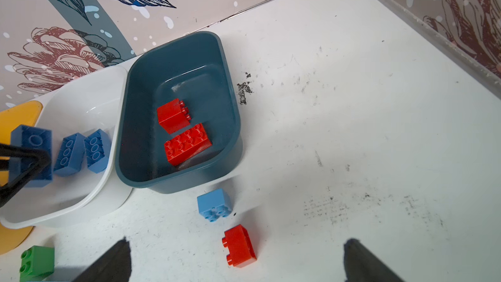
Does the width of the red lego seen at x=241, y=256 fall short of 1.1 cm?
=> Nope
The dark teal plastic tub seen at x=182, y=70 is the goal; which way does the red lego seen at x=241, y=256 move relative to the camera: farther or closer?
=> Farther
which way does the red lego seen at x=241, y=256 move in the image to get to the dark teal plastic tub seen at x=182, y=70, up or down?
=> Up
